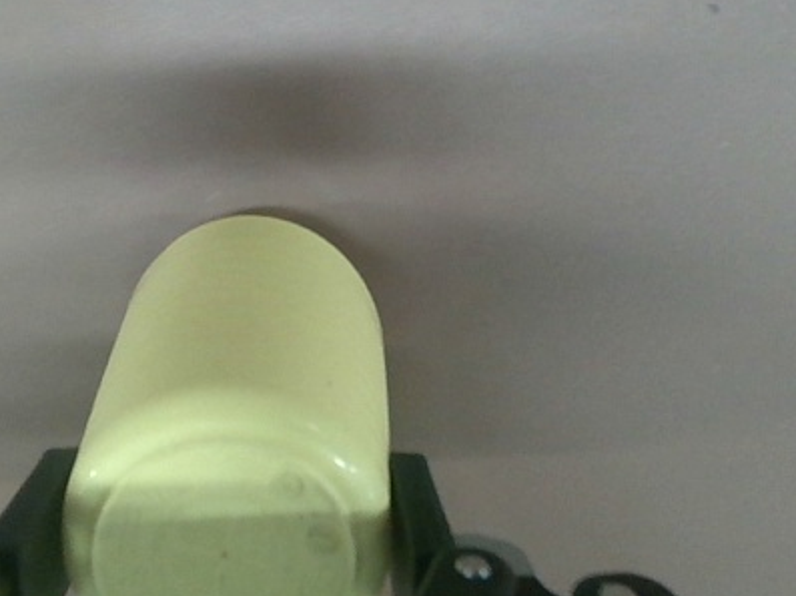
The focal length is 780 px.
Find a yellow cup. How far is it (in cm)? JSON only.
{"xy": [227, 510], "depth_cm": 12.2}
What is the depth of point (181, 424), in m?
0.122
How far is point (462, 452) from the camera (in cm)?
23.1
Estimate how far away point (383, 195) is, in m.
0.218
